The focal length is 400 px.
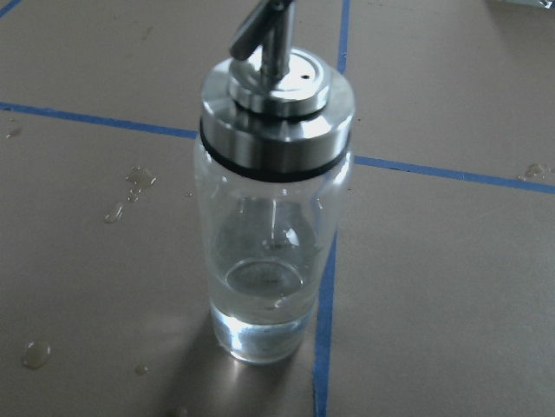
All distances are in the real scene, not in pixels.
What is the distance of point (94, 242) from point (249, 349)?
0.443 ft

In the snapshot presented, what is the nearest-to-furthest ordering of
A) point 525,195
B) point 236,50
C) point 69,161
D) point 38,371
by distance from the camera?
point 236,50 < point 38,371 < point 69,161 < point 525,195

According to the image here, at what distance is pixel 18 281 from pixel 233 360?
0.15 metres

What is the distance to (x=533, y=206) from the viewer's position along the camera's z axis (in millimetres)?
337

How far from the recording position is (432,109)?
0.41 m

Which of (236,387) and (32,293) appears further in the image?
(32,293)

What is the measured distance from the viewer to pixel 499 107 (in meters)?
0.43

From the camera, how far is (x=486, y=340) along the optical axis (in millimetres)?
258

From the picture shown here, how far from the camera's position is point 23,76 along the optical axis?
388 millimetres

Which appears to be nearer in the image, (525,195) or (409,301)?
(409,301)

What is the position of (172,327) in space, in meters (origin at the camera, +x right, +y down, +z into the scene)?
(-0.065, 0.074, 0.245)

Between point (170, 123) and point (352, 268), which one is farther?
point (170, 123)

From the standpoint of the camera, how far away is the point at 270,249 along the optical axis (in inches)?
6.21

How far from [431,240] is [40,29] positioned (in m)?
0.46

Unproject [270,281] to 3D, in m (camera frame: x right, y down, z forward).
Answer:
(-0.004, 0.032, 0.173)

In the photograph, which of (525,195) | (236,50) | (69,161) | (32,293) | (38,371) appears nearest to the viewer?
(236,50)

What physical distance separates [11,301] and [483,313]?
0.30 metres

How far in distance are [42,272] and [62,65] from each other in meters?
0.24

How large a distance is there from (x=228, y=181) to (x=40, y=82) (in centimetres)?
34.5

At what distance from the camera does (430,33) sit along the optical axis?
519 mm

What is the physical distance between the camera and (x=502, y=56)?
49.7 centimetres

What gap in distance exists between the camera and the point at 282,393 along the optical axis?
227mm

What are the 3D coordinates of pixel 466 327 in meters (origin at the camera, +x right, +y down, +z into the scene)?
(0.123, 0.079, 0.262)
